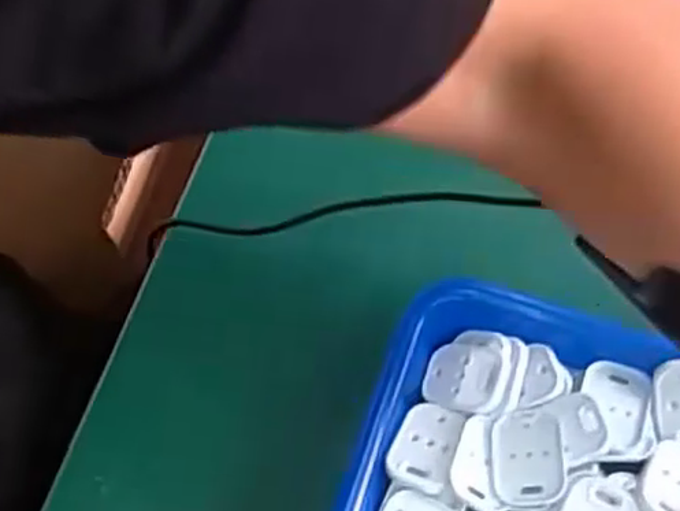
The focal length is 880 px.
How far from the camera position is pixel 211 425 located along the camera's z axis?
0.45 m

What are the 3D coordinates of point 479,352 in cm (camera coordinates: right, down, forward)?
(6.1, 4.3, 37.9)

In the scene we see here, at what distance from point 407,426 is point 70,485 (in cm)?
17.7

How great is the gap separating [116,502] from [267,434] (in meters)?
0.08

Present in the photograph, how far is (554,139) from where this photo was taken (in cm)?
24.9

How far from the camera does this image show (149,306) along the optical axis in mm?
438

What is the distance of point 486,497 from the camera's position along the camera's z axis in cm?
35.2

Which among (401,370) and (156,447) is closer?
(401,370)

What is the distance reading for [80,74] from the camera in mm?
194

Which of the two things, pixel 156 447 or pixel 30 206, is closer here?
pixel 156 447

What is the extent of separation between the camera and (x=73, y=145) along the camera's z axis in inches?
18.65

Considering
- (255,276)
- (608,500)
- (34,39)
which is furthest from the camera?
(255,276)

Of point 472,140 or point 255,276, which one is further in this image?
point 255,276

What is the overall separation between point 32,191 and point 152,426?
0.15 meters

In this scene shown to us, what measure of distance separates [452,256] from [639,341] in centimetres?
9.5

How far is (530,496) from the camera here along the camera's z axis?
1.148 ft

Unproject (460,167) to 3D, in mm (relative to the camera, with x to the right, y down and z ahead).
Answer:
(55, -39, 401)

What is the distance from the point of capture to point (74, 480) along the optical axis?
1.434 ft

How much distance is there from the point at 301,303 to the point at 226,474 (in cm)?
9.5

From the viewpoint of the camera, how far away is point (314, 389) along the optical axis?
445 millimetres

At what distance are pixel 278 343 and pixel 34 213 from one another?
6.35 inches

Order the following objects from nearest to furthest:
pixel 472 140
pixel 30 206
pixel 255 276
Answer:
pixel 472 140
pixel 255 276
pixel 30 206

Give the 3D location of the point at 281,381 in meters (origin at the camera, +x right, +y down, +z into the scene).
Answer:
(-0.029, 0.064, 0.445)
